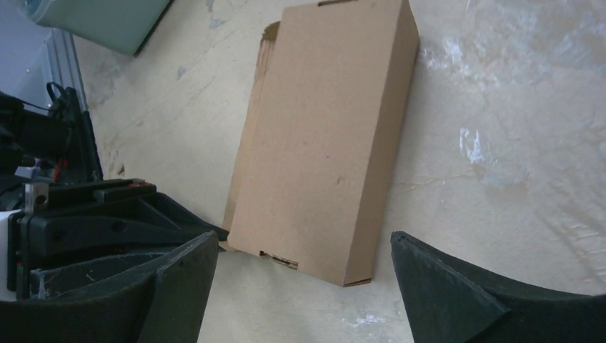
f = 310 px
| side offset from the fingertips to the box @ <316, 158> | 0.007 m right |
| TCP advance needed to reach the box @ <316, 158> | 0.058 m |
